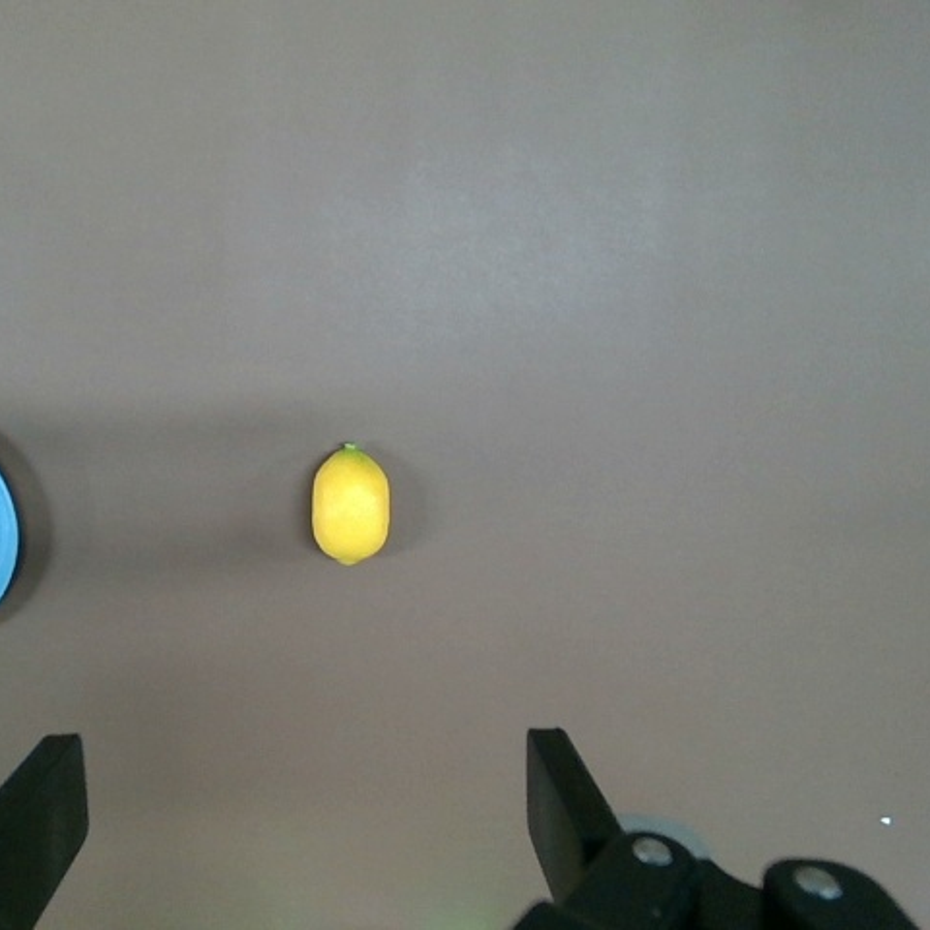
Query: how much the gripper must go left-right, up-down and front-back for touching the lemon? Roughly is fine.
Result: 9 mm right, then 3 mm up, then 397 mm forward
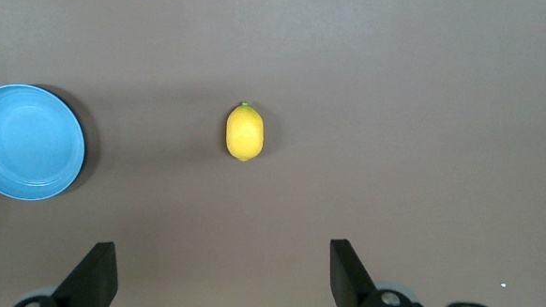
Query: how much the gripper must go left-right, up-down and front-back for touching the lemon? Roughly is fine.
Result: 9 mm right, then 1 mm up, then 400 mm forward
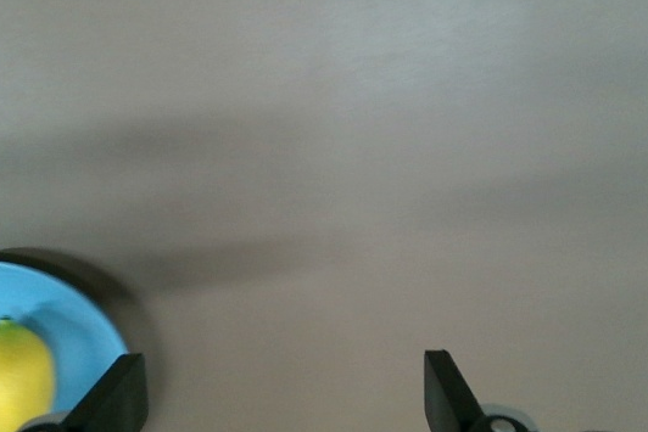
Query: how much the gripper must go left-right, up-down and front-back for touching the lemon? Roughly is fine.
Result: 199 mm left, then 90 mm down, then 139 mm forward
